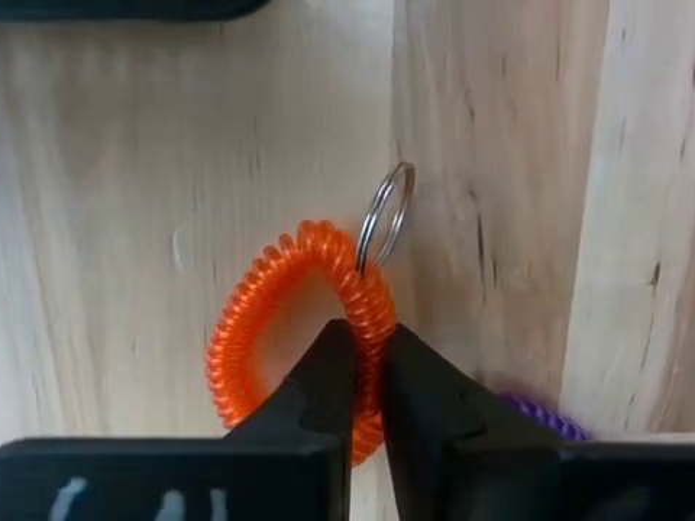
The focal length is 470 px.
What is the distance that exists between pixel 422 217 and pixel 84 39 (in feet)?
0.245

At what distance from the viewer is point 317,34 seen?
3.54 inches

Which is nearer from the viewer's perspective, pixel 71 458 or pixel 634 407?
pixel 71 458

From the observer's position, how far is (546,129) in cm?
9.7

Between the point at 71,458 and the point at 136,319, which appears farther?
the point at 136,319

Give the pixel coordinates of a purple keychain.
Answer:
(543, 417)

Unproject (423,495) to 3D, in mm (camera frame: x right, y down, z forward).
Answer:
(11, 35, 70)

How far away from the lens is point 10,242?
95mm

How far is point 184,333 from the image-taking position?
0.102m

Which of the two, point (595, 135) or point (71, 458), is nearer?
point (71, 458)

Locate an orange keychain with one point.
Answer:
(296, 340)

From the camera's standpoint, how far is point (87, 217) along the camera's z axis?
0.095 meters

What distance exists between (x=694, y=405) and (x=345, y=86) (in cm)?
10.9

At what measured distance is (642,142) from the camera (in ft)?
0.322

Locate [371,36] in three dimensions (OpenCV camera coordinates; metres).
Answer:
(0.004, -0.043, 0.091)

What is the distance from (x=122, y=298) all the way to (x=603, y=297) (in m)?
0.105

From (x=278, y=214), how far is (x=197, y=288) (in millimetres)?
24

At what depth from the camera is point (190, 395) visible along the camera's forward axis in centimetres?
10.4

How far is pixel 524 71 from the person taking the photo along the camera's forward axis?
94mm
